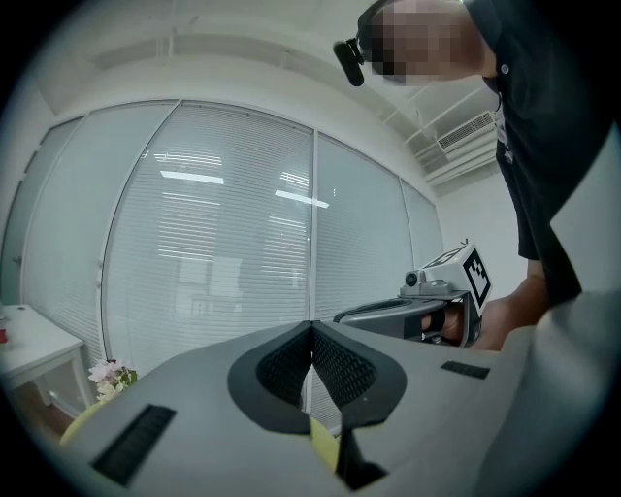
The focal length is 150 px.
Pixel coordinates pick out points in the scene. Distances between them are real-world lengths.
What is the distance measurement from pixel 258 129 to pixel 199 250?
87.4 cm

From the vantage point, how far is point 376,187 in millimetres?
1194

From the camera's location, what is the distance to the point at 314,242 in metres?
0.822

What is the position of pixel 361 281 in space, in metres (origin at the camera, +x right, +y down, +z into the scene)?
(0.337, 0.208, 0.929)

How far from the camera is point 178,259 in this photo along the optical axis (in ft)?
1.738

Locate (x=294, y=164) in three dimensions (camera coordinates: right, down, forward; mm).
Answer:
(-103, -559, 871)

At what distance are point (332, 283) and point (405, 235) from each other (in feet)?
3.123

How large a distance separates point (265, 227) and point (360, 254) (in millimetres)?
632

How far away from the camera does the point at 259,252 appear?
2.291ft

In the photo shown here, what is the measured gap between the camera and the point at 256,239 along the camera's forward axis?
70.2 cm

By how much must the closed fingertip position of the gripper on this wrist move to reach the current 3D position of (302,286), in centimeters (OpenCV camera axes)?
(-5.1, 13.8, 64.8)

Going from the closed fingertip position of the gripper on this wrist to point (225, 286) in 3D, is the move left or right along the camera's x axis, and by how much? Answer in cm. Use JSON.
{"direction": "left", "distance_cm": 39.4}

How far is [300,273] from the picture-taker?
76.8 centimetres

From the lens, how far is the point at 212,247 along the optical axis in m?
0.607

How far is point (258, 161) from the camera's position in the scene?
2.532 feet

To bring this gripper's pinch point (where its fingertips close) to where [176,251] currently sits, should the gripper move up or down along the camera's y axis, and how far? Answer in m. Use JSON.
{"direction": "up", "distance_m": 0.047}

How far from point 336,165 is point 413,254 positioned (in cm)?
110.8

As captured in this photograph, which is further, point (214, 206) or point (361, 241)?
point (361, 241)

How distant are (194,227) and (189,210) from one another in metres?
0.096

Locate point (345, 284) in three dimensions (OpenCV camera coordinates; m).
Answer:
(0.217, 0.211, 0.871)

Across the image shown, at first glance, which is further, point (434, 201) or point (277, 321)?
point (434, 201)

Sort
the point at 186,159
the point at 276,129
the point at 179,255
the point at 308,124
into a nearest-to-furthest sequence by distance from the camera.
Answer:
the point at 179,255
the point at 186,159
the point at 276,129
the point at 308,124

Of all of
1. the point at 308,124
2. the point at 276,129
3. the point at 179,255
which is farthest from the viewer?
the point at 308,124

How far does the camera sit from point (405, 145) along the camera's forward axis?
181.4 cm

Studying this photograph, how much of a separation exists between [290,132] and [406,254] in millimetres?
1410

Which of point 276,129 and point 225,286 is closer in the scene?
point 225,286

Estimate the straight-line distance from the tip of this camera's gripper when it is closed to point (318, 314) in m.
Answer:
0.715
